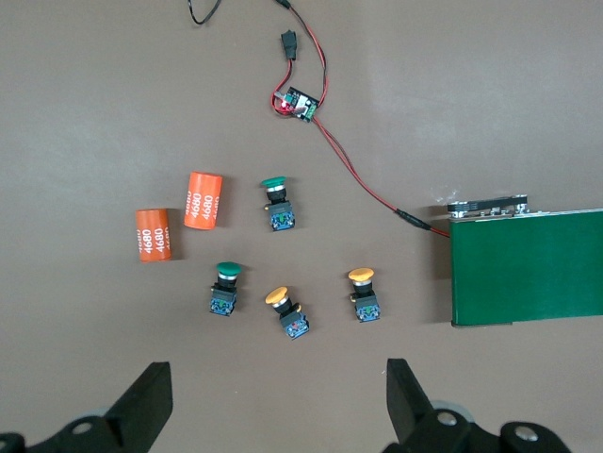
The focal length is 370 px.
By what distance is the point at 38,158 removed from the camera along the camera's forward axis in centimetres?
57.0

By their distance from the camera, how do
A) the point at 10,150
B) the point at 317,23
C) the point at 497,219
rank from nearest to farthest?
the point at 497,219 < the point at 317,23 < the point at 10,150

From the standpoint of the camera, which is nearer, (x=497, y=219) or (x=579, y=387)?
(x=497, y=219)

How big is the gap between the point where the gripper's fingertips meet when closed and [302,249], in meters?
0.418

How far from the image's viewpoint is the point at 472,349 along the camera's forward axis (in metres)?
0.594

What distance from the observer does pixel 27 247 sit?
59.0cm

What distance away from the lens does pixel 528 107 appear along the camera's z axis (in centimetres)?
54.0

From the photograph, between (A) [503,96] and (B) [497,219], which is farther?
(A) [503,96]

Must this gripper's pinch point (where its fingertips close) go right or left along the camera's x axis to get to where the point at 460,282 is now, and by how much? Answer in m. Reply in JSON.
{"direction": "right", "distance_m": 0.229}

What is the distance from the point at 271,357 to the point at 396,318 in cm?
21.5

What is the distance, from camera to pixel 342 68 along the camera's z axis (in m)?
0.540

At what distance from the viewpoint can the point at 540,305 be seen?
0.504 meters

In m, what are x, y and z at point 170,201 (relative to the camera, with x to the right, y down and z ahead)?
(-0.213, -0.046, 0.577)

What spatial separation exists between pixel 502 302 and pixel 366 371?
0.240 metres

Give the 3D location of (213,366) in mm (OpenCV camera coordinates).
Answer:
(-153, 228, 611)

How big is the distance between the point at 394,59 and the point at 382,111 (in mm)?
76

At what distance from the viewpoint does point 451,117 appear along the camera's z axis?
54.5 centimetres

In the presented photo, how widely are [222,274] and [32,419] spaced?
0.441 m

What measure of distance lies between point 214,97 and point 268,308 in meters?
0.339

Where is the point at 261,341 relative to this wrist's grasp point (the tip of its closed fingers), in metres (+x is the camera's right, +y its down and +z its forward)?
(-0.061, 0.120, 0.439)

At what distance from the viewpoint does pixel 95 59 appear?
54.7 centimetres

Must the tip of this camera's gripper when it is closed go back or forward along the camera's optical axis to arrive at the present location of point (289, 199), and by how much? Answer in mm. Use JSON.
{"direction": "forward", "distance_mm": 407}

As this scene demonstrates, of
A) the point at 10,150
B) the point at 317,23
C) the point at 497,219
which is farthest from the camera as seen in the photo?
the point at 10,150

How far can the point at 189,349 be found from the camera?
23.94 inches

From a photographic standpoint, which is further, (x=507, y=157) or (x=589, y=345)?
(x=589, y=345)

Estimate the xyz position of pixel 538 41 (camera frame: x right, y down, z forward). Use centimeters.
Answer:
(34.1, -27.6, 52.7)

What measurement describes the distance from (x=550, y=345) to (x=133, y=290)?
688mm
